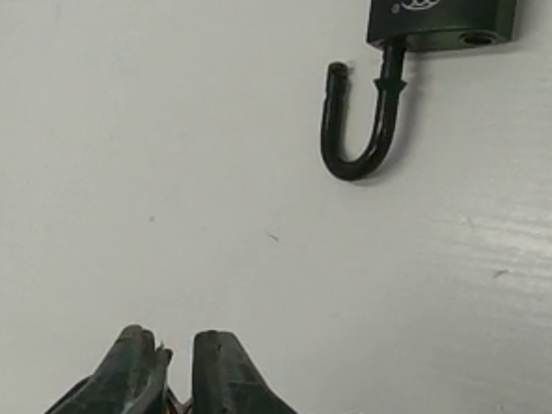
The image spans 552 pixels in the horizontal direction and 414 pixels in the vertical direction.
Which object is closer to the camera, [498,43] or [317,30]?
[498,43]

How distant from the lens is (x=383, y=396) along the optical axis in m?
0.287

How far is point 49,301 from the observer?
452mm

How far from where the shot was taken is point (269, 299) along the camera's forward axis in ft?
1.093

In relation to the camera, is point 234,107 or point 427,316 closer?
point 427,316

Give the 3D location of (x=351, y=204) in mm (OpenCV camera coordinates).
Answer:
(31, -1, 313)

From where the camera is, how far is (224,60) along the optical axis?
1.257 feet

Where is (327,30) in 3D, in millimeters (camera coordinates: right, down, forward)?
(22, -79, 340)

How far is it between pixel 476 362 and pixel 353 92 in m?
0.125

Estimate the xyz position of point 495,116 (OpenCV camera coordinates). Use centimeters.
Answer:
(7.9, -3.3, 27.9)

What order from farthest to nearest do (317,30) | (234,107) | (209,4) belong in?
1. (209,4)
2. (234,107)
3. (317,30)

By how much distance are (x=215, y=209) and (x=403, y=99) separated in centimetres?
11.1

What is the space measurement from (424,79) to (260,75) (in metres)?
0.092

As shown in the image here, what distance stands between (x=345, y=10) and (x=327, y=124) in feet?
0.179

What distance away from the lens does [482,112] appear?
11.14 inches

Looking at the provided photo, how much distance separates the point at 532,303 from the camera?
0.842 feet

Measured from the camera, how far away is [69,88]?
1.576 ft

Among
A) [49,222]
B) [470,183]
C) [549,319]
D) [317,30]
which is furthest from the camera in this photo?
[49,222]

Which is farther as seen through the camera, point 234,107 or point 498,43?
point 234,107

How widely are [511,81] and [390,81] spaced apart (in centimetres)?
4.4

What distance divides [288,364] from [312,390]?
0.018 meters

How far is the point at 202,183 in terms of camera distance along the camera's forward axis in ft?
1.237

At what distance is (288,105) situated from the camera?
348mm
